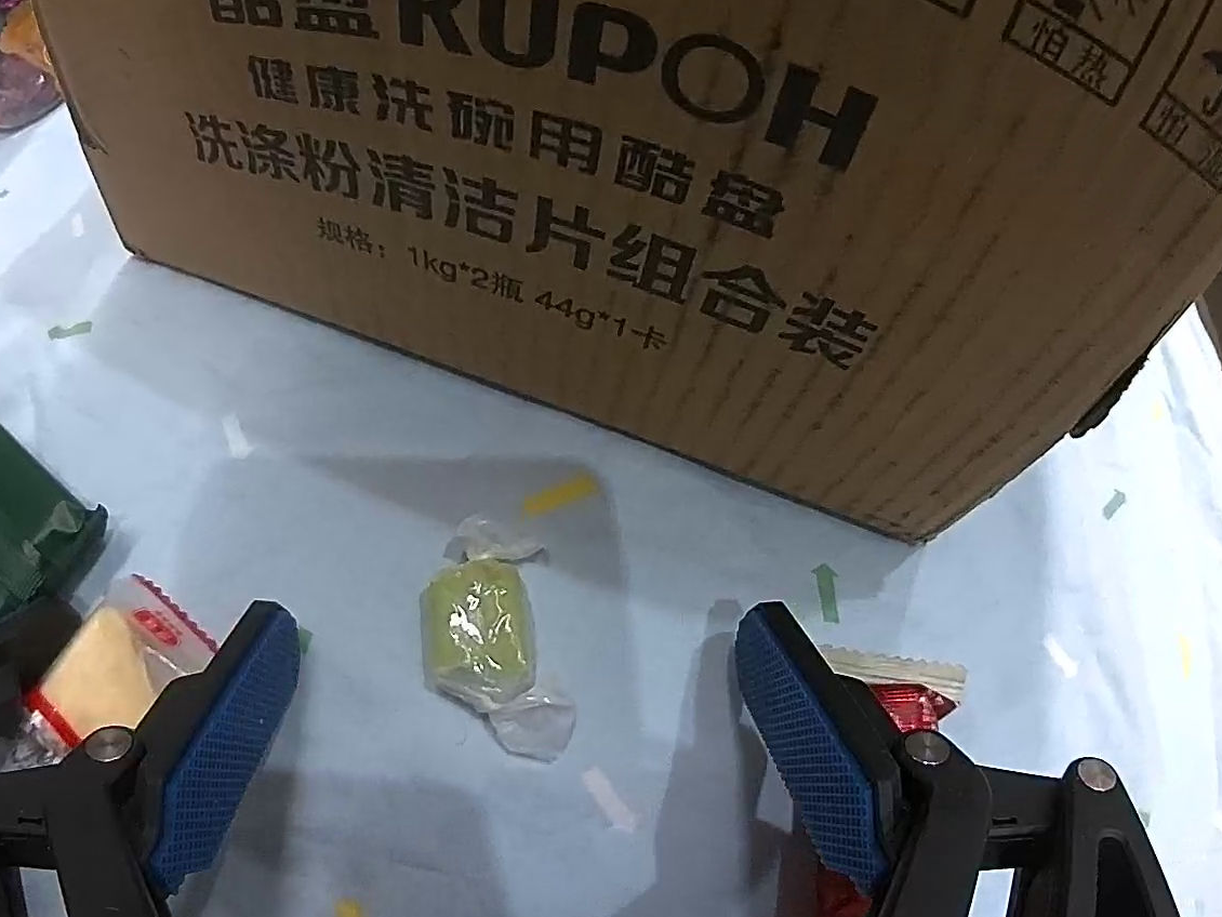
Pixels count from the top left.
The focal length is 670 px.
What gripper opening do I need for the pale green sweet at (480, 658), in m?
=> 0.020 m
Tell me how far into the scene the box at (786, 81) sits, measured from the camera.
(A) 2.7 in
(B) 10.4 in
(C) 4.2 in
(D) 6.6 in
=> A
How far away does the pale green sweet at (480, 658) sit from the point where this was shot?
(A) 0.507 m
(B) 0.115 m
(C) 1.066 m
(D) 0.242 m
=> B
